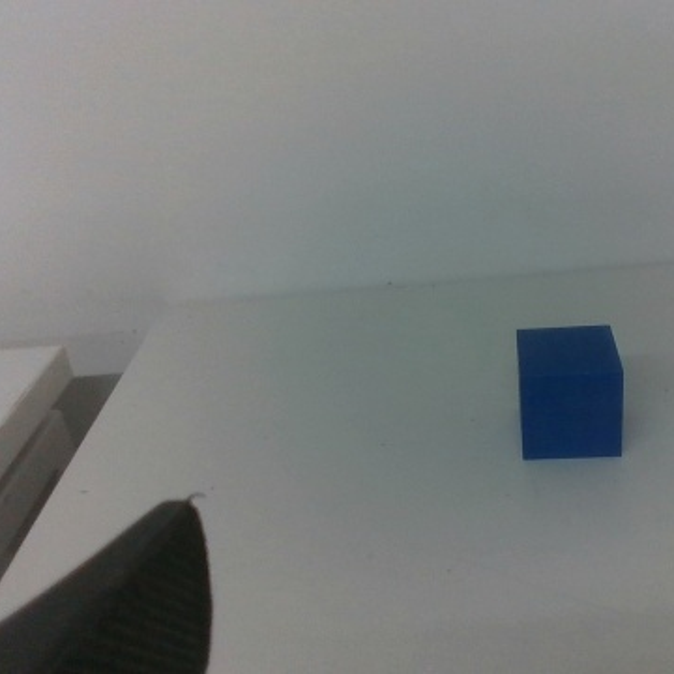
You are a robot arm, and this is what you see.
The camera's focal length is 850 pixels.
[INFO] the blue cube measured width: 48 millimetres
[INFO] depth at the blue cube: 411 millimetres
